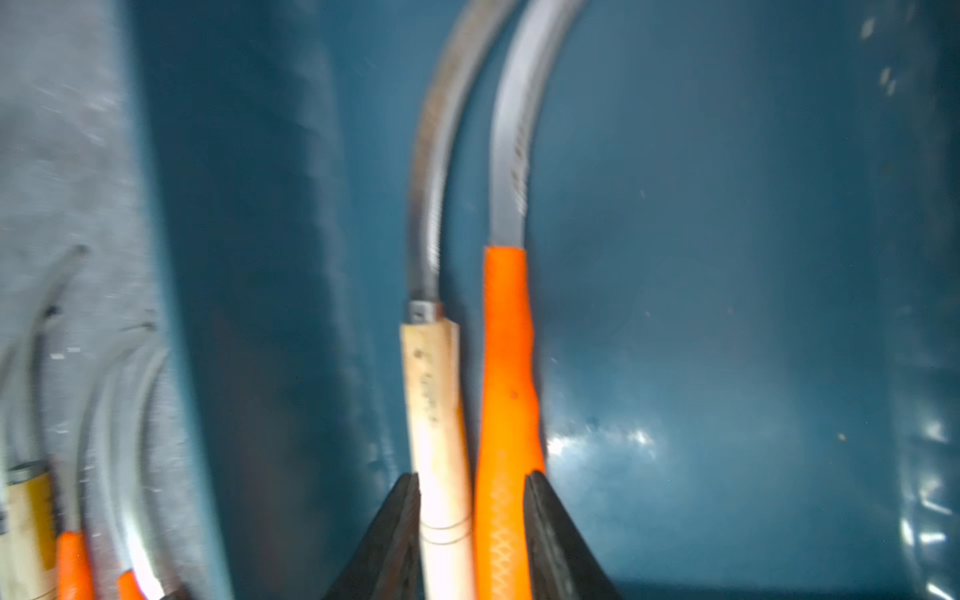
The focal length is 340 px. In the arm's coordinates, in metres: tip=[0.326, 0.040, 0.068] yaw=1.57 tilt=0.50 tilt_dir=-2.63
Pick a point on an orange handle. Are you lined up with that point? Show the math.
Orange handle: at (511, 453)
Where the gripper would land: (498, 437)
Gap right in the image ≈ 0.006 m
Gap up in the image ≈ -0.005 m
Image right, in the arm's axes = (cos(yaw), sin(yaw)) = (cos(1.57), sin(1.57)) = (0.001, 1.000)
Image up, in the arm's axes = (-sin(yaw), cos(yaw)) = (-1.000, 0.001)
Move = gap right * image right + gap up * image up = 0.006 * (0.001, 1.000) + (-0.005) * (-1.000, 0.001) = (0.005, 0.006) m
Target = tip + move = (0.326, 0.040) + (0.005, 0.006) = (0.331, 0.046) m
Distance to move = sqrt(0.005^2 + 0.006^2) = 0.008 m
Lined up (within 0.02 m)? 0.008 < 0.02, so yes
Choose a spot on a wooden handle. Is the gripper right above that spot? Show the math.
Wooden handle: at (431, 340)
Where the gripper would land: (498, 437)
Gap right in the image ≈ -0.026 m
Gap up in the image ≈ 0.034 m
Image right, in the arm's axes = (cos(yaw), sin(yaw)) = (cos(1.57), sin(1.57)) = (0.001, 1.000)
Image up, in the arm's axes = (-sin(yaw), cos(yaw)) = (-1.000, 0.001)
Move = gap right * image right + gap up * image up = -0.026 * (0.001, 1.000) + 0.034 * (-1.000, 0.001) = (-0.034, -0.026) m
Target = tip + move = (0.326, 0.040) + (-0.034, -0.026) = (0.292, 0.014) m
Distance to move = sqrt((-0.034)^2 + (-0.026)^2) = 0.043 m
Lined up (within 0.02 m)? 0.043 >= 0.02, so no
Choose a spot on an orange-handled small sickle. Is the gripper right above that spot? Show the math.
Orange-handled small sickle: at (125, 580)
Where the gripper would land: (498, 437)
Gap right in the image ≈ -0.256 m
Gap up in the image ≈ -0.129 m
Image right, in the arm's axes = (cos(yaw), sin(yaw)) = (cos(1.57), sin(1.57)) = (0.001, 1.000)
Image up, in the arm's axes = (-sin(yaw), cos(yaw)) = (-1.000, 0.001)
Move = gap right * image right + gap up * image up = -0.256 * (0.001, 1.000) + (-0.129) * (-1.000, 0.001) = (0.129, -0.256) m
Target = tip + move = (0.326, 0.040) + (0.129, -0.256) = (0.455, -0.216) m
Distance to move = sqrt(0.129^2 + (-0.256)^2) = 0.287 m
Lined up (within 0.02 m)? 0.287 >= 0.02, so no
